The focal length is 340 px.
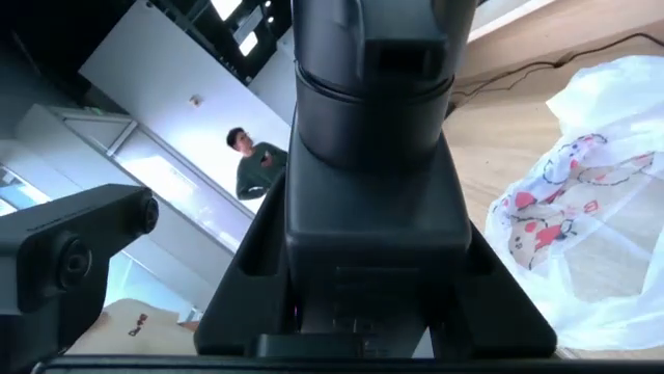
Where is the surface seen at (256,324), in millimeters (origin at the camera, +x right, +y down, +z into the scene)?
(-15, 27, 67)

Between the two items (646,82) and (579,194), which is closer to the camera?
(646,82)

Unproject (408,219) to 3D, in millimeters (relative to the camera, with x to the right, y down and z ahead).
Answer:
(16, 6, 69)

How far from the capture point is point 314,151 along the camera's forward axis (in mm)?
77

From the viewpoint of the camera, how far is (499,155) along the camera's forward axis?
67.6cm

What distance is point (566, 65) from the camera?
730 mm

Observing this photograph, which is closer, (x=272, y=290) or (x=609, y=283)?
(x=272, y=290)

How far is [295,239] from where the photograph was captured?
2.65 inches

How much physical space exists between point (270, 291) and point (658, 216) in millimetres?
428

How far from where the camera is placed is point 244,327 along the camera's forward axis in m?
0.07

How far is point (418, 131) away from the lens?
6.9 cm

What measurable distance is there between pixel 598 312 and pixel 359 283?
11.24 inches

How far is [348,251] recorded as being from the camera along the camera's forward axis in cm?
6.7

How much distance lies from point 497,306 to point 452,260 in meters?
0.02

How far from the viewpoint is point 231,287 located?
76 mm

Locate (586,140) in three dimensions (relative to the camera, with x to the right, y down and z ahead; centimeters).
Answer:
(32.8, -6.1, 43.1)

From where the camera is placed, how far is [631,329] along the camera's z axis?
0.826 feet

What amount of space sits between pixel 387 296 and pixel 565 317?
11.11 inches

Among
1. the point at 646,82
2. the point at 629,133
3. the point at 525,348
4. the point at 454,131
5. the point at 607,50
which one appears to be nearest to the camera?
the point at 525,348

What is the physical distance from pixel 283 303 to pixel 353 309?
0.02 meters

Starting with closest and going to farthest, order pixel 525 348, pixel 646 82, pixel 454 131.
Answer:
pixel 525 348
pixel 646 82
pixel 454 131

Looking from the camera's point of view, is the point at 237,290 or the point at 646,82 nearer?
the point at 237,290

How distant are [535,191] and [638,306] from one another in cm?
24.8
